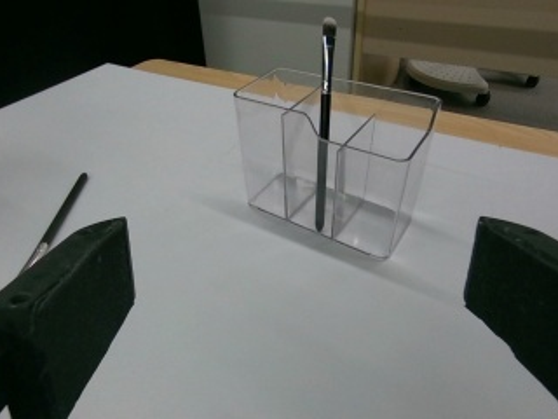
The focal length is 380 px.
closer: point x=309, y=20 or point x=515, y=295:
Point x=515, y=295.
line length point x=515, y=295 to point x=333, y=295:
175 millimetres.
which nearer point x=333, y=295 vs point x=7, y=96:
Point x=333, y=295.
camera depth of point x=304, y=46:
1520 millimetres.
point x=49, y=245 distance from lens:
300 millimetres.
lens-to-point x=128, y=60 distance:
1459 millimetres.
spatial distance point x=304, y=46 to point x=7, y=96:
1060 millimetres.
